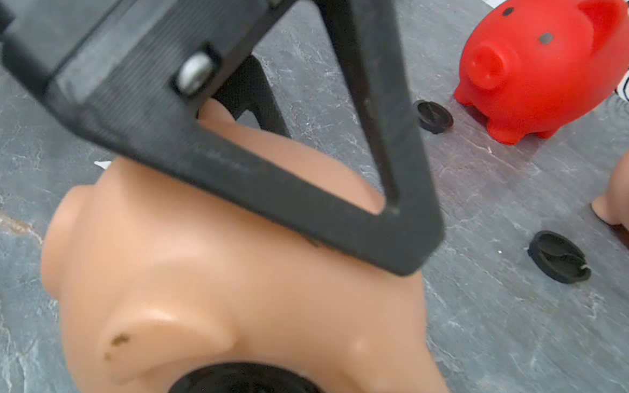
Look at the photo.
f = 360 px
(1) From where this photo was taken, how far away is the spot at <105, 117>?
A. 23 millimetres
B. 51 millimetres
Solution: B
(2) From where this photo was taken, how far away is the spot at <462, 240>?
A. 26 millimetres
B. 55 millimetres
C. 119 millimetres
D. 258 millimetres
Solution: D
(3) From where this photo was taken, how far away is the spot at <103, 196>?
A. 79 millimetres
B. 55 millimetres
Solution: A
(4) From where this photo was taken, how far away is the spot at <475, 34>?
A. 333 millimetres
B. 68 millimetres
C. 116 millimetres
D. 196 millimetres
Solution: A
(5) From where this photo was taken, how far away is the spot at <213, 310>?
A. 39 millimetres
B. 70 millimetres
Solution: B
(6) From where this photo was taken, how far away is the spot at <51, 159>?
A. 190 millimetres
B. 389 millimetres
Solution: A
